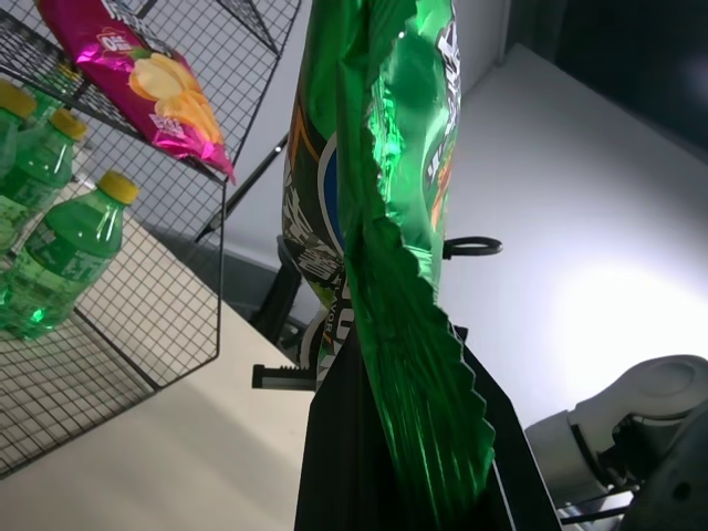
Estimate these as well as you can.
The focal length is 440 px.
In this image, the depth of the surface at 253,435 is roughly 49.9 centimeters.
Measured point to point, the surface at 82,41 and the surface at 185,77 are 8.3 centimeters apart.
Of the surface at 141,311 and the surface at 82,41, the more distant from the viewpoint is the surface at 141,311.
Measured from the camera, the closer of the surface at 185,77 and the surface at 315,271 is the surface at 315,271.
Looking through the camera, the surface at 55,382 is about 34.8 centimeters away.
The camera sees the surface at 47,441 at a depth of 29.7 centimeters.
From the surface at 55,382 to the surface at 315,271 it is 31.7 centimeters.
